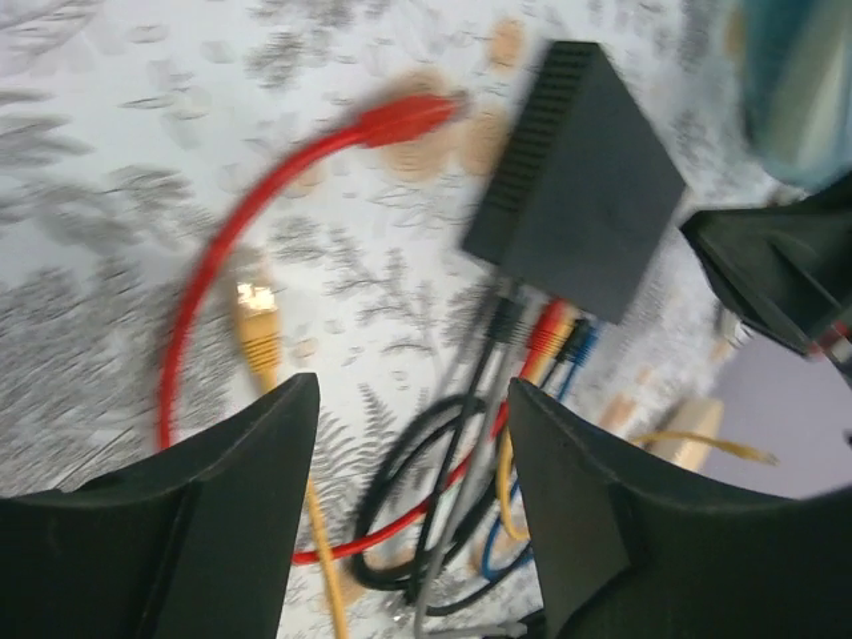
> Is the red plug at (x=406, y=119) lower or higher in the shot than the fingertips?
higher
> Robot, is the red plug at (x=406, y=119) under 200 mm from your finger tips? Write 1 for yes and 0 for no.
1
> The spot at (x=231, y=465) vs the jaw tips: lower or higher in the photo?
lower
